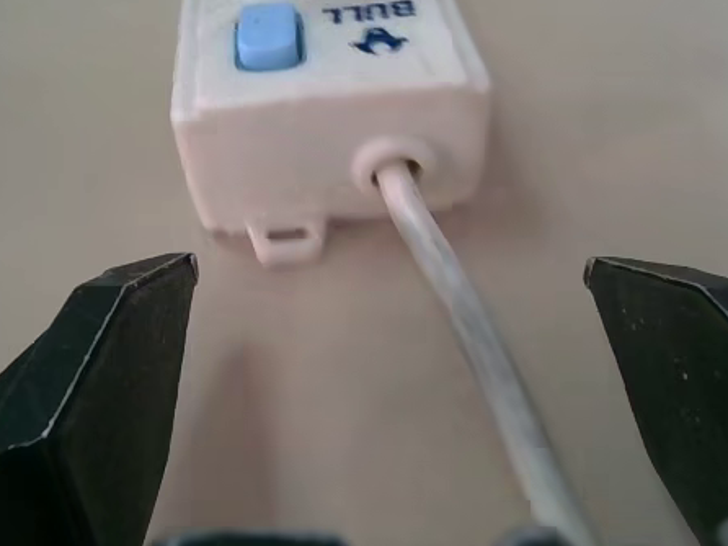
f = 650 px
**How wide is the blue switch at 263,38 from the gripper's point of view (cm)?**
1.2cm

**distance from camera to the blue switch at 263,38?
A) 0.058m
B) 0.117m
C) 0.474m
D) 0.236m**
B) 0.117m

